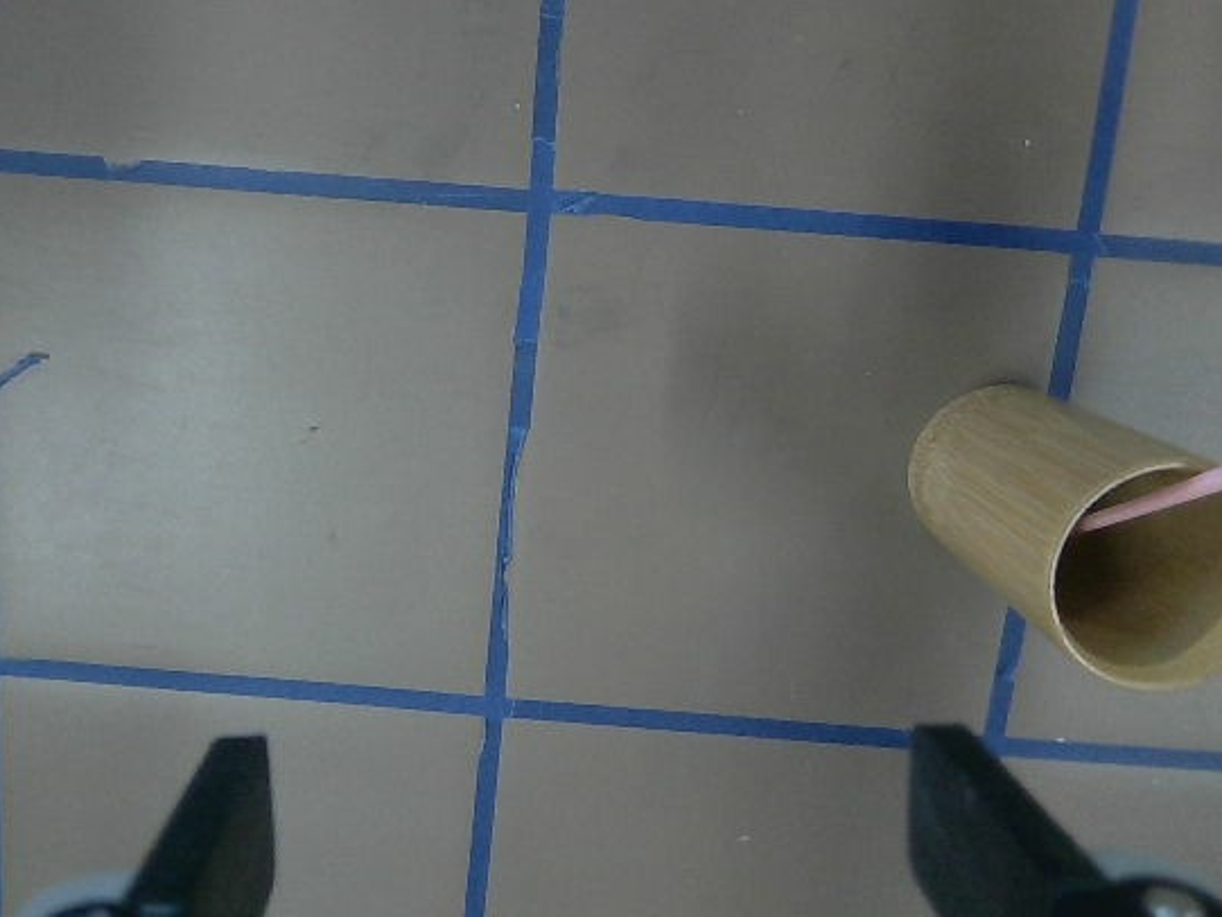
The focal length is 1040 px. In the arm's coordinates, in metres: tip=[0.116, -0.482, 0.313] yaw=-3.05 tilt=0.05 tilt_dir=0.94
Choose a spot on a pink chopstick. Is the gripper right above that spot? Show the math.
Pink chopstick: at (1112, 516)
Where the gripper would land: (557, 414)
Error right in the picture ≈ 0.204 m
Error up in the picture ≈ -0.026 m
Picture right, in the arm's axes = (cos(yaw), sin(yaw)) = (cos(-3.05), sin(-3.05)) = (-0.996, -0.091)
Picture up, in the arm's axes = (-sin(yaw), cos(yaw)) = (0.091, -0.996)
Move = error right × picture right + error up × picture up = 0.204 × (-0.996, -0.091) + (-0.026) × (0.091, -0.996) = (-0.206, 0.007) m
New position = tip + move = (0.116, -0.482) + (-0.206, 0.007) = (-0.090, -0.475) m
Distance to move = √((-0.206)² + 0.007²) = 0.206 m
Lined up (within 0.02 m)? 0.206 ≥ 0.02, so no
